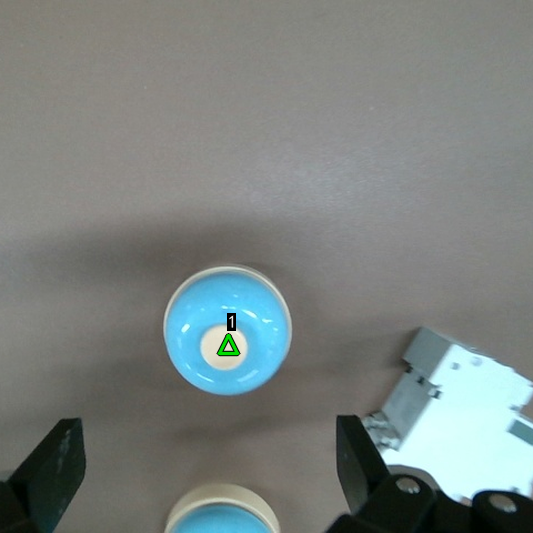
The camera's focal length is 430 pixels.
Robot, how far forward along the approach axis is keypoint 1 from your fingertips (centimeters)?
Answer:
2.3 cm.
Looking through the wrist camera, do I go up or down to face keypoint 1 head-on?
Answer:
Up.
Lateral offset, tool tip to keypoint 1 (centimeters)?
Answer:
0.7 cm to the right.
